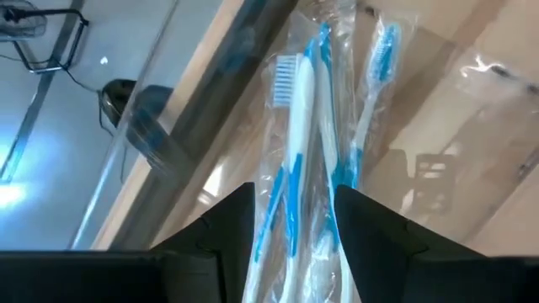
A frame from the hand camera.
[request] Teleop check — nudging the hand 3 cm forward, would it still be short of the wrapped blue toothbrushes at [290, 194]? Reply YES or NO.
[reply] YES.
